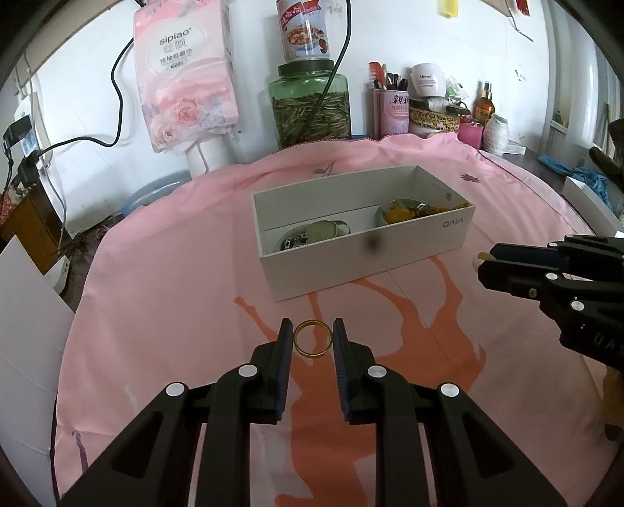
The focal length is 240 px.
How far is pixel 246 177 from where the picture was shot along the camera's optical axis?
0.29m

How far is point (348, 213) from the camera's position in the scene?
25.0 cm

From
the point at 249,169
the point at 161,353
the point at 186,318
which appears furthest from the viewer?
the point at 249,169

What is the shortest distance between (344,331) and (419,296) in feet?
0.30

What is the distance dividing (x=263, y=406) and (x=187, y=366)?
111 millimetres

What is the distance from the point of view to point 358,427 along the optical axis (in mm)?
110

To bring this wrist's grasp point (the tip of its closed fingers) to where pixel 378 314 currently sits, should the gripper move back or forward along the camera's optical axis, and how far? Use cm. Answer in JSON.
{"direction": "forward", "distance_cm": 3.4}

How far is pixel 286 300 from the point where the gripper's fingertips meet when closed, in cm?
5.5

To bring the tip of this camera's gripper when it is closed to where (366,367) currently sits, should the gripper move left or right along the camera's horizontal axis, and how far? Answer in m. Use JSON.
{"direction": "right", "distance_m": 0.020}

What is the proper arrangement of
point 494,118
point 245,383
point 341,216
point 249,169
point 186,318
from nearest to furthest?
1. point 245,383
2. point 186,318
3. point 341,216
4. point 249,169
5. point 494,118

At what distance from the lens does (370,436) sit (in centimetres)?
10.5

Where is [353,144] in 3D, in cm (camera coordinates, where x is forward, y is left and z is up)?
(32.6, -6.0, 18.2)

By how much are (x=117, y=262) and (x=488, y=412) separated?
39.2 centimetres

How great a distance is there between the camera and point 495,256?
0.418 ft

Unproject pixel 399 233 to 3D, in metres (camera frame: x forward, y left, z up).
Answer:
(0.165, -0.063, 0.023)

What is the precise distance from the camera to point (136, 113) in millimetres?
266

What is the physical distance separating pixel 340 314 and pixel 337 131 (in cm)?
28.1

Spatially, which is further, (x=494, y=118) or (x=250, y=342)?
(x=494, y=118)

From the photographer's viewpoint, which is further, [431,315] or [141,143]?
[141,143]

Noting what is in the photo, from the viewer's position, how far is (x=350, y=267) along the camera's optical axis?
17.7 centimetres

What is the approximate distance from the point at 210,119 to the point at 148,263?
0.633 ft

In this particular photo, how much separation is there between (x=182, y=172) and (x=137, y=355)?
0.34 m

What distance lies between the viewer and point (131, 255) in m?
0.24

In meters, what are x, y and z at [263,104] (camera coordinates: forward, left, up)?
(0.338, 0.084, 0.275)

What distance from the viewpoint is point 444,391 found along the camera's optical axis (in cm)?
6.4

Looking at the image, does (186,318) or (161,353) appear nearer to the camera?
(161,353)

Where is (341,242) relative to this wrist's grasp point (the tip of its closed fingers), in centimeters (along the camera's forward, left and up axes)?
(2.6, -1.9, 5.0)
